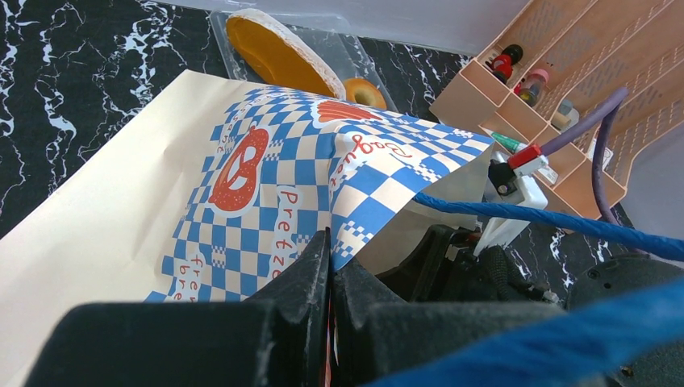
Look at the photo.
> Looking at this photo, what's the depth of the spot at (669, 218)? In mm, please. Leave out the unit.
651
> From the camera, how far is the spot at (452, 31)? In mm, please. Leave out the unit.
713
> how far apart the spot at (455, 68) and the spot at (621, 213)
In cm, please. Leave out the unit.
43.7
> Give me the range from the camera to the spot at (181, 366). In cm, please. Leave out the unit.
3.1
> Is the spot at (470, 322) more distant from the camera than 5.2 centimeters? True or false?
False
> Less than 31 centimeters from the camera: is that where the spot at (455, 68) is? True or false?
False
